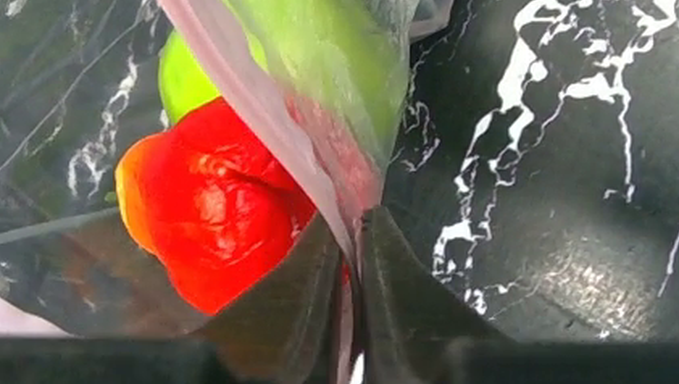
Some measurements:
Question: What's the camera's distance to point (x=652, y=215) (centimeters)?
Answer: 27.5 centimeters

Question: From this vantage point, how far off is point (x=268, y=237) (centimeters)?
Answer: 16.1 centimeters

Question: Say which is more distant from the camera: point (x=299, y=367) or point (x=676, y=21).
Answer: point (x=676, y=21)

Question: Let me check the distance from point (x=676, y=21) to point (x=652, y=215). Measure in centimeters.
Answer: 7.7 centimeters

Question: How far is point (x=437, y=310) from me, looking through this camera (centimeters)?
Answer: 9.1 centimeters

Question: How far does point (x=526, y=308) lie from the point of view of this shot (centimeters)?
Answer: 30.2 centimeters

Question: distance point (x=662, y=149) and point (x=268, y=237)
Measure in centimeters.
Answer: 18.3 centimeters

